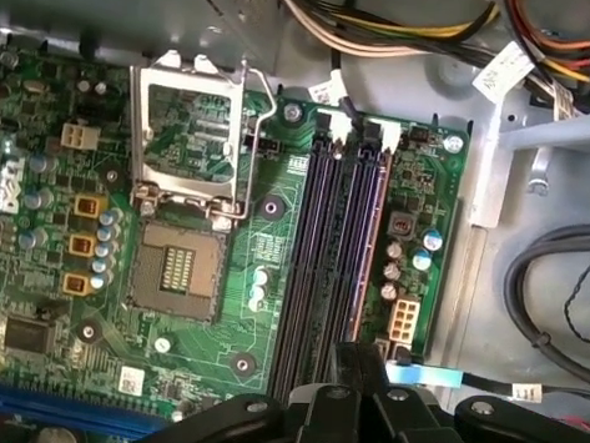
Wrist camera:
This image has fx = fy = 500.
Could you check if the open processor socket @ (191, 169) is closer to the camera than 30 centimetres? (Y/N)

Y

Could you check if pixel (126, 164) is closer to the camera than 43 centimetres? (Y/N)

Y

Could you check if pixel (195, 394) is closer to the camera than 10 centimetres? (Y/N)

N

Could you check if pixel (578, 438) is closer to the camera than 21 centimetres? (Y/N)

Y

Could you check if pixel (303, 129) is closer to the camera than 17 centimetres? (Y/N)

N

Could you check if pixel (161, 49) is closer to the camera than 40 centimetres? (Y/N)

Y

